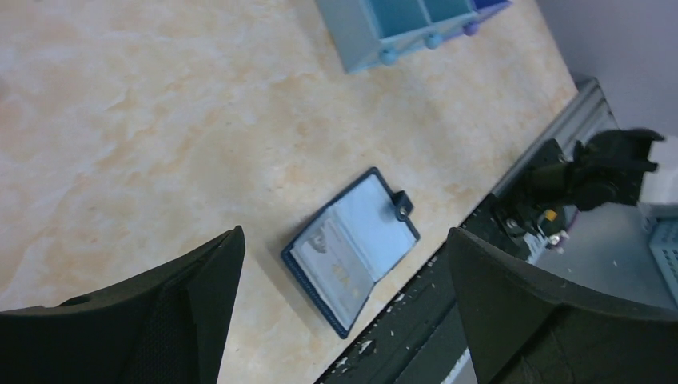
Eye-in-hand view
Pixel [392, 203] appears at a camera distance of 38.8 cm.
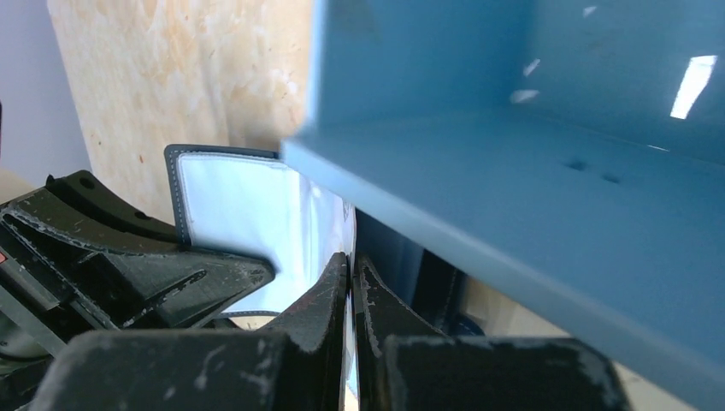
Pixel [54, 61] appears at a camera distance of 50.2 cm.
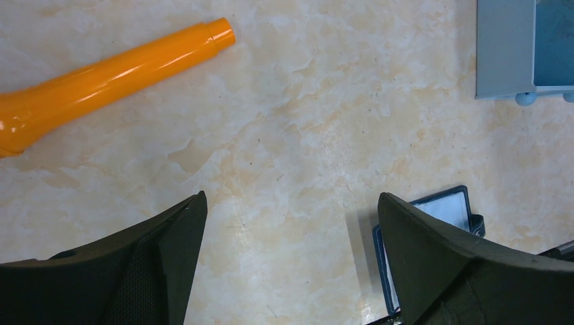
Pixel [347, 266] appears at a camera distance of 33.7 cm.
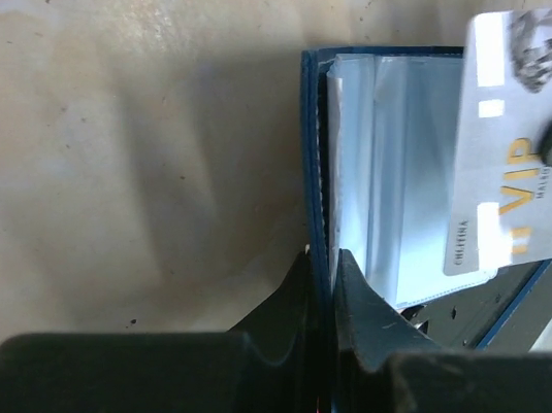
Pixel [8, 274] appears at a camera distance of 10.2 cm.
